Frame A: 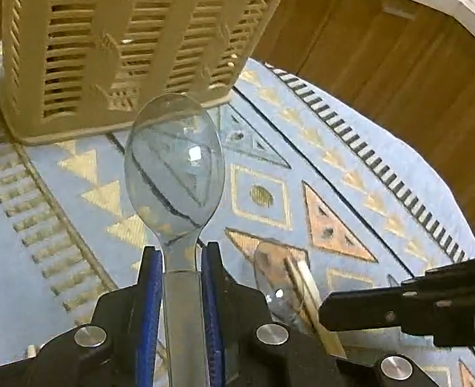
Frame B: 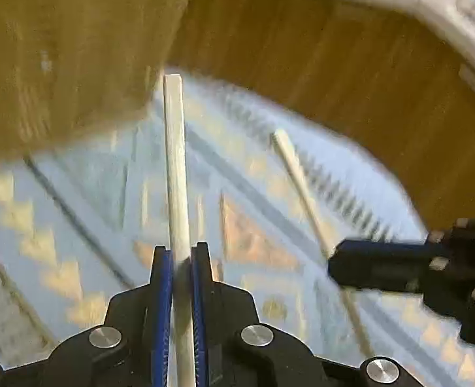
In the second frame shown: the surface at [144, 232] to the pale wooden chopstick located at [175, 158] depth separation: 13.0 centimetres.
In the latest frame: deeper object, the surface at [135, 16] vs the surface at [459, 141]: The surface at [459, 141].
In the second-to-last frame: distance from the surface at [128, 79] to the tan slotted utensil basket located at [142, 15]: 5.0 centimetres.
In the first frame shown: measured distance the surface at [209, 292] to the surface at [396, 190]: 31.2 centimetres.
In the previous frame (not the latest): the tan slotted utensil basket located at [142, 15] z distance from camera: 20.0 centimetres.
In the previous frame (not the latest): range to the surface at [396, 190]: 36.7 centimetres.
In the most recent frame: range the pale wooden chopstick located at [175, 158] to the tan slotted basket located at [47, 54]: 13.8 centimetres.
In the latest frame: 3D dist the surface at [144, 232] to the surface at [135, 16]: 14.6 centimetres.
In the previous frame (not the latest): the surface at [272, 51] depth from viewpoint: 70.1 centimetres.
